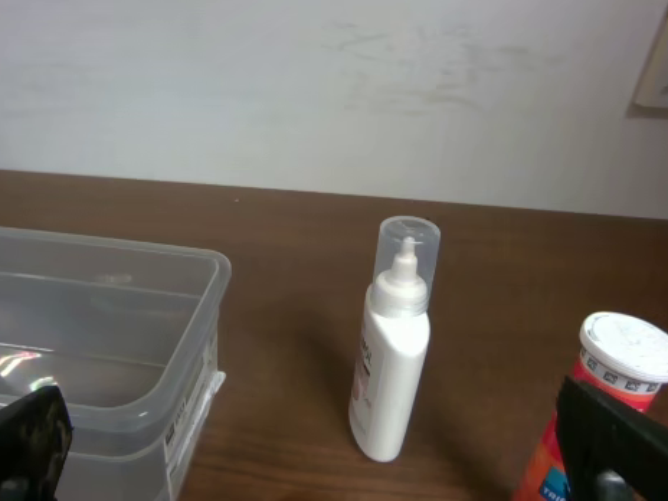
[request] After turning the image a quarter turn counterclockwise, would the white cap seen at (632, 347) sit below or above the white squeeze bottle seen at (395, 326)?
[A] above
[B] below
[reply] A
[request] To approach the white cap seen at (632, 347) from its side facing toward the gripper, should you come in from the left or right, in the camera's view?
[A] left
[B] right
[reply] A
